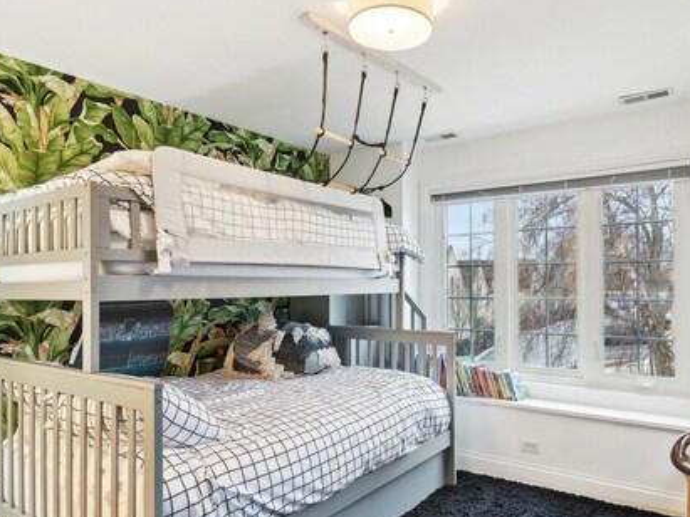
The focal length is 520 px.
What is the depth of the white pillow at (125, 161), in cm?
183.9
